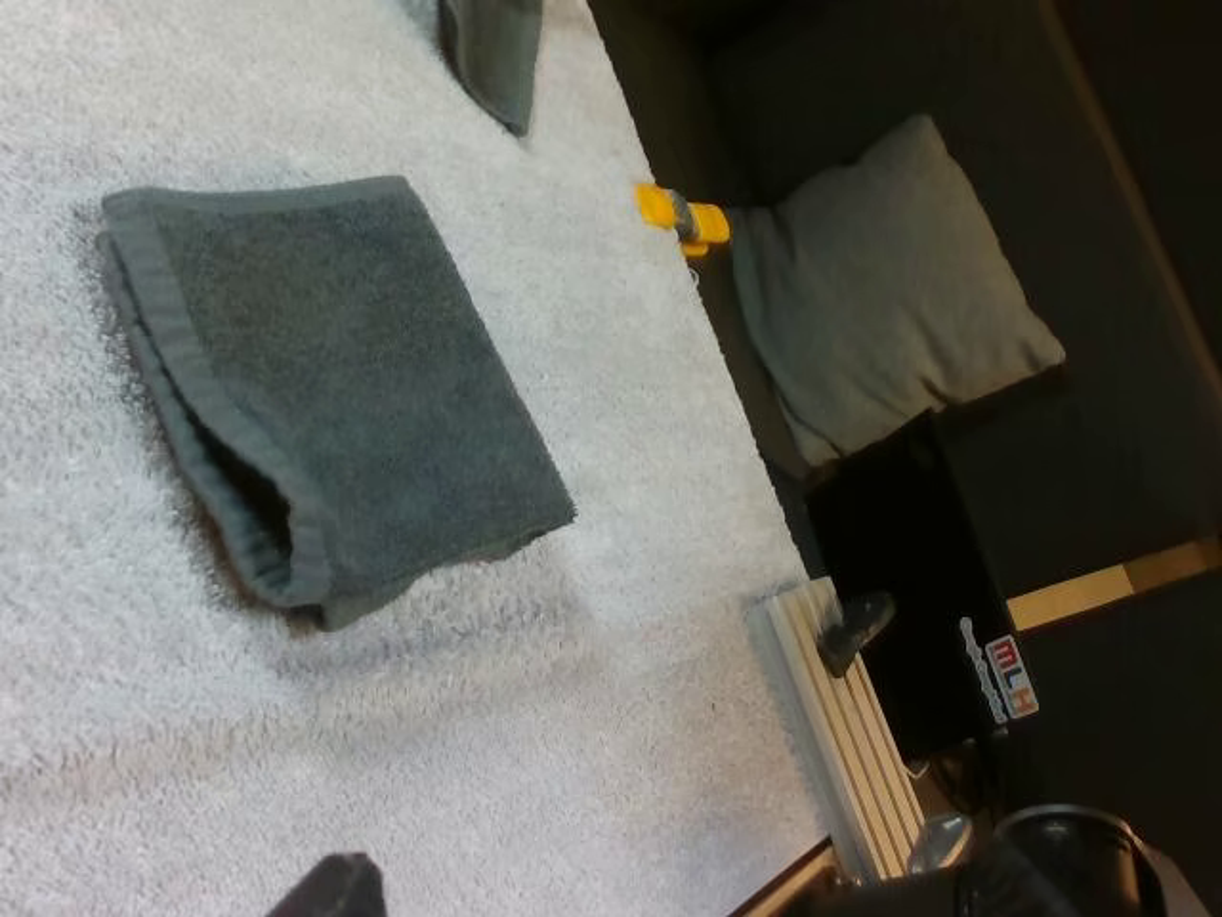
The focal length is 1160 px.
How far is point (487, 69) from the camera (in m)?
0.565
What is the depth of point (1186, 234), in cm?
104.4
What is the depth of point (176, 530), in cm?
34.8
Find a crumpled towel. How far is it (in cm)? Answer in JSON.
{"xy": [487, 58], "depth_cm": 56.6}
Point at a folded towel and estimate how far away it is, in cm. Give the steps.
Position in the image: (335, 383)
Edge pixels: (230, 193), (421, 575)
Span in pixels = √((421 - 230)² + (575 - 193)²) = 427 px
Physical span ≈ 14.9 cm
Distance = focal length · physical span / span in pixels = 1160 · 14.9 / 427 = 40.5 cm
